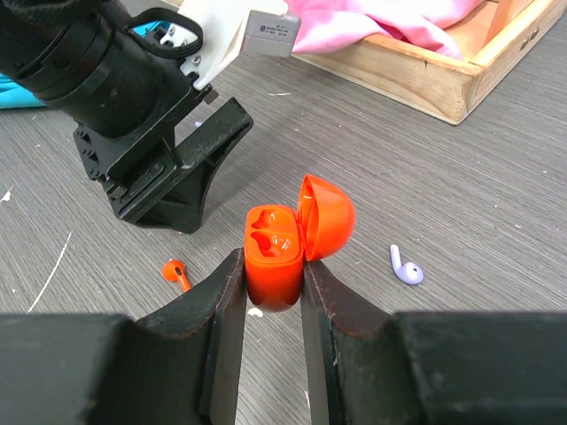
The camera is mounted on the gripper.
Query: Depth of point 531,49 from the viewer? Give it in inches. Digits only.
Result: 14.7
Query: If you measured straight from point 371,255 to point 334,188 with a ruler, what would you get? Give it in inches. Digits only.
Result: 5.7
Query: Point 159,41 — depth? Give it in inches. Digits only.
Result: 8.5
